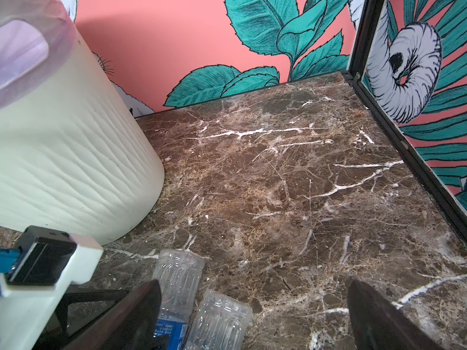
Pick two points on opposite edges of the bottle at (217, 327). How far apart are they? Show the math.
Physical span ≈ 5.7 cm
Opposite edges: (194, 319), (244, 336)
Apparent span = √((244 − 194)² + (336 − 319)²) = 53 px
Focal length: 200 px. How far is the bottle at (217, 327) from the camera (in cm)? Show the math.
Distance from the camera = focal length × physical span / apparent span = 200 × 5.7 / 53 = 21.5 cm
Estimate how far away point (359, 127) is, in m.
0.408
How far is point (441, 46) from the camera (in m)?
0.327
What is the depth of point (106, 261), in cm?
33.5
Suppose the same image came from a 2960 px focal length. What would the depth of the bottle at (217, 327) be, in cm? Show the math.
Distance from the camera = focal length × physical span / apparent span = 2960 × 5.7 / 53 = 318.3 cm
